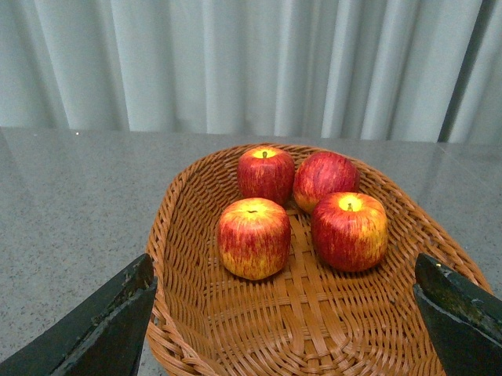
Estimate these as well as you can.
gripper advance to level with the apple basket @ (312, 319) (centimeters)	8.6
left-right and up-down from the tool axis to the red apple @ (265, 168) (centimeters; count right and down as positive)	0.7, 7.6
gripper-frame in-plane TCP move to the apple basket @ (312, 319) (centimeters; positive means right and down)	4.0, 14.1
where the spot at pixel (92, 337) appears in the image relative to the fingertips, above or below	below
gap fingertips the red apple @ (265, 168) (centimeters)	24.1
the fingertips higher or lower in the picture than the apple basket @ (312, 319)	higher
